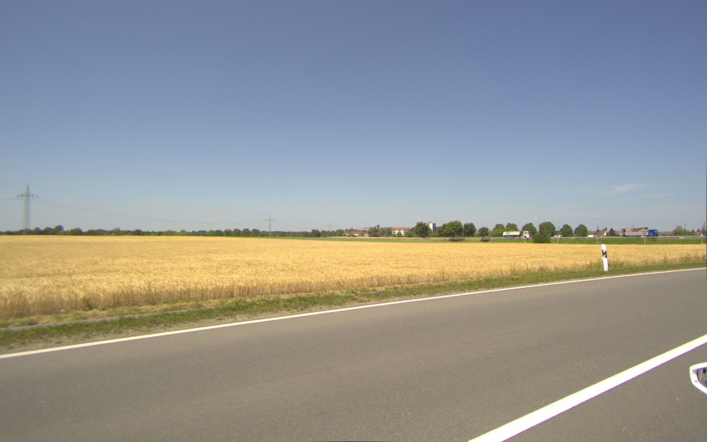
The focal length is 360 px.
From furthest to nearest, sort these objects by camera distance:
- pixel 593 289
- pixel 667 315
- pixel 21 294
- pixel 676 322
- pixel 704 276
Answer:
pixel 704 276 → pixel 21 294 → pixel 593 289 → pixel 667 315 → pixel 676 322

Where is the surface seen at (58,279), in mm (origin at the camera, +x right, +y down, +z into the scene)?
(-9681, 1754, 11795)

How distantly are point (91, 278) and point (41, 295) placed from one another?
6.51 feet

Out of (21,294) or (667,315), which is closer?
(667,315)

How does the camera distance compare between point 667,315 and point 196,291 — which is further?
point 196,291

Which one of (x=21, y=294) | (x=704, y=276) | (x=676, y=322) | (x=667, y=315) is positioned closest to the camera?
(x=676, y=322)

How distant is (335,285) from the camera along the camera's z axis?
15.5m

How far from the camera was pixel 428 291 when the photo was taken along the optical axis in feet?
25.9

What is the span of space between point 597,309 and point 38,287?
1398cm

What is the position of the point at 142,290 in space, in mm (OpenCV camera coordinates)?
(-6867, 2054, 11653)

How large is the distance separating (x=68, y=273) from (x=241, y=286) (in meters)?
7.11

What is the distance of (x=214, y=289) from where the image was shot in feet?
42.3

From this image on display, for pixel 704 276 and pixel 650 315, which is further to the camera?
pixel 704 276

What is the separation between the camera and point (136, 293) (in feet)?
38.2

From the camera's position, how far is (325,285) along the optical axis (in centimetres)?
1506

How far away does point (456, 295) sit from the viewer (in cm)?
765

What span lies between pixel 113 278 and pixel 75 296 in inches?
60.1

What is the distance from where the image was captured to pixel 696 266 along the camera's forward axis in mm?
13960

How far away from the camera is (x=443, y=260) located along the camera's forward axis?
21513 millimetres

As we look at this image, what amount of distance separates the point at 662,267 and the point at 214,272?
16.6m

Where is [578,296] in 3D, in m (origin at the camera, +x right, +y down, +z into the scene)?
(4.66, 1.47, 7.59)

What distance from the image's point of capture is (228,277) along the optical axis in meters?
13.4

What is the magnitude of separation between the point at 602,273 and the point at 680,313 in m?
5.91
